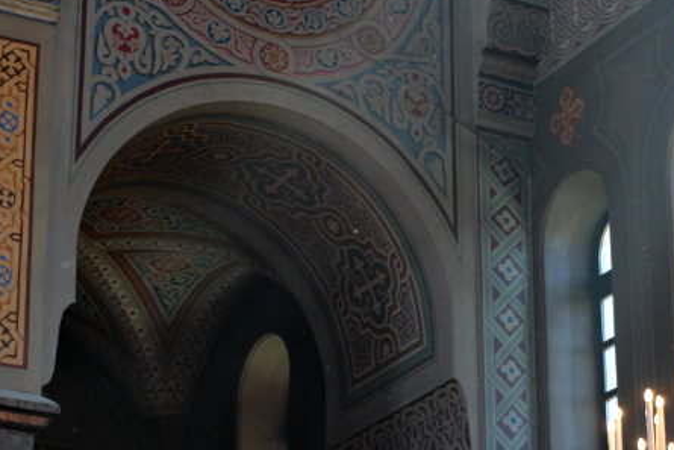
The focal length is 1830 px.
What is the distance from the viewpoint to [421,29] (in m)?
10.0

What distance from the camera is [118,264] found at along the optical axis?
12.2 meters

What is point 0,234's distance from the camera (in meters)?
8.03

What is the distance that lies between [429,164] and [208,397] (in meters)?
3.64

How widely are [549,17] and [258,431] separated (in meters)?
3.80

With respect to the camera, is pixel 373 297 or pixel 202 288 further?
pixel 202 288

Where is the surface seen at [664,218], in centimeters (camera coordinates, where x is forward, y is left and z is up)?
(896, -162, 3)

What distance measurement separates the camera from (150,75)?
9.15m

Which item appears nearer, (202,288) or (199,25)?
(199,25)

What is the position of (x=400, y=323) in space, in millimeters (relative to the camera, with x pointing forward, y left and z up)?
(9918, -345, -534)

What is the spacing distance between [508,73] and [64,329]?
4.27 m

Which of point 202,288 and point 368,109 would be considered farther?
point 202,288

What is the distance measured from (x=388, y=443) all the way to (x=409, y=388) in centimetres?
36

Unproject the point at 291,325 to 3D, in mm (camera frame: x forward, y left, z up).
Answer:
(12047, 298, -657)

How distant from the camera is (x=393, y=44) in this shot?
991 cm

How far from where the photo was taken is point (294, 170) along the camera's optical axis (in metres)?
10.0

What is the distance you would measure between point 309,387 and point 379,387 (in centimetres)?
199

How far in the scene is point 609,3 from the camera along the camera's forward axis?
9634mm

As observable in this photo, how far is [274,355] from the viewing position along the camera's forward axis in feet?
40.9

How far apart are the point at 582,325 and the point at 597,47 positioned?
149 cm

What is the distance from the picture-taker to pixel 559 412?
951 cm
